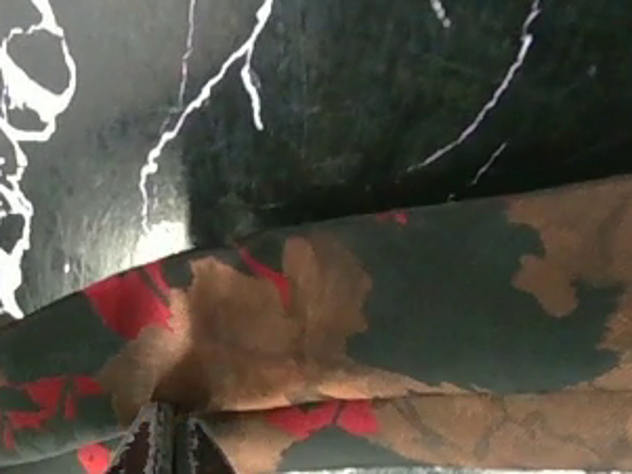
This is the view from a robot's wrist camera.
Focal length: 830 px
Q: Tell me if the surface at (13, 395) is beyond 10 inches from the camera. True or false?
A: False.
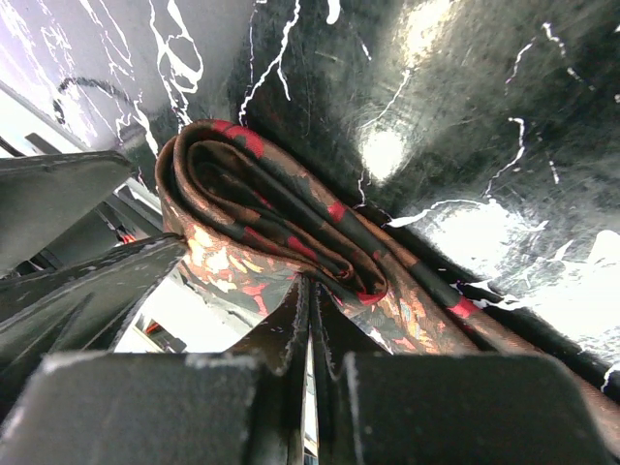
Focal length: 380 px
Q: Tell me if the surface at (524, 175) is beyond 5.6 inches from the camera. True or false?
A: False.
